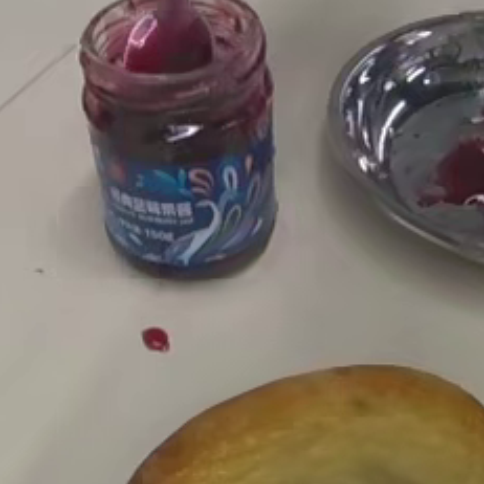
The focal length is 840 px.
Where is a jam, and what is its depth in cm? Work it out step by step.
Position in the image: (183, 141)
Opposite edges: (90, 137), (270, 128)
Size in pixels = sqrt((270 - 90)**2 + (137 - 128)**2) = 180 px
True size ~ 5.2 cm
Distance from the camera = focal length * true size / size in pixels = 840 * 5.2 / 180 = 24.3 cm
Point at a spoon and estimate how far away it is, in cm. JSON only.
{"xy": [170, 38], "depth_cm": 23.6}
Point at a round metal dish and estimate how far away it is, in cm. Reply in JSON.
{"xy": [453, 110], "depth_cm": 31.4}
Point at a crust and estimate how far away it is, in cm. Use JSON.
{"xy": [309, 413], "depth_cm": 20.8}
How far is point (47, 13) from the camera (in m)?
0.403
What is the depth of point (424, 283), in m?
0.258
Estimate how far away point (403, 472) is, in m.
0.193
